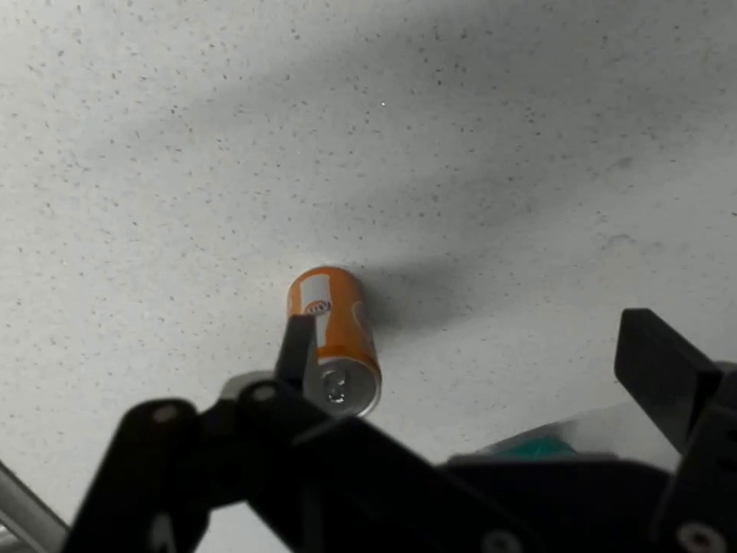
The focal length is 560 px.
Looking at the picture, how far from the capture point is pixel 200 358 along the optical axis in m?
0.429

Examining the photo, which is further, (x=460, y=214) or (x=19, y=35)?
(x=460, y=214)

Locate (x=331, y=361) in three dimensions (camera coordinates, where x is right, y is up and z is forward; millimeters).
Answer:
(-21, -48, 317)

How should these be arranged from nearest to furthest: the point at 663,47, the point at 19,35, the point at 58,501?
the point at 19,35
the point at 663,47
the point at 58,501

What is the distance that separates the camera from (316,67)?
0.333 m

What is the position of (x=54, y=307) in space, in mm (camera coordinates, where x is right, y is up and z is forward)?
(-221, -22, 392)

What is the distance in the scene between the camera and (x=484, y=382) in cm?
47.6

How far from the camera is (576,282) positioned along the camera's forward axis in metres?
0.435

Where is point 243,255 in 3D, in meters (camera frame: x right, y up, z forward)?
(-0.087, 0.015, 0.389)

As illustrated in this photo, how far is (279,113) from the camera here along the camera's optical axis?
344 millimetres

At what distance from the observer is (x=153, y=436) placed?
100 mm

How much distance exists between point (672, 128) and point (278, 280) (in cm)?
29.0

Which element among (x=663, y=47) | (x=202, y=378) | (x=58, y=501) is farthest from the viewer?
(x=58, y=501)

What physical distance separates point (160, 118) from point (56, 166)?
72mm

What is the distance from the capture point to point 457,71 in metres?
0.345

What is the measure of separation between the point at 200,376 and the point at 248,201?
15.4 centimetres

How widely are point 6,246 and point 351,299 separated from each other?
0.229 m

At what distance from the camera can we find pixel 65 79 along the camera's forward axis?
1.049 ft

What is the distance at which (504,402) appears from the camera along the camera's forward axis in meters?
0.491

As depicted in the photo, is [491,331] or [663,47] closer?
[663,47]

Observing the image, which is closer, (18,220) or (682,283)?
(18,220)

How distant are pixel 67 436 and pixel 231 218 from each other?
23.9cm

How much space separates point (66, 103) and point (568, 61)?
0.305 meters
